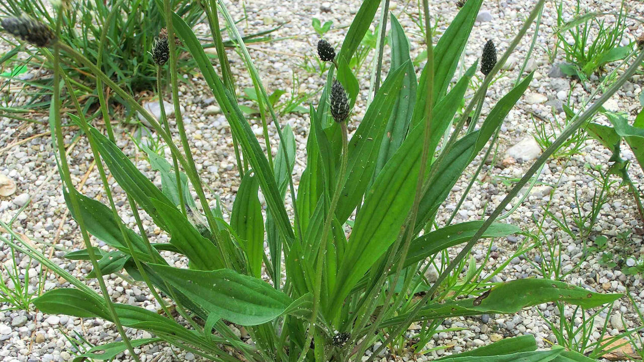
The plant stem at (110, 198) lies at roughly 44.1 cm from the camera.
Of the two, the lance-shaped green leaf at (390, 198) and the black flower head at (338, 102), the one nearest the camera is the black flower head.
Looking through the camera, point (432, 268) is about 62.9 cm away.
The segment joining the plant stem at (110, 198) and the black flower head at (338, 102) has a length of 15.0 cm.
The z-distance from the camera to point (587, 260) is 62.6 cm.
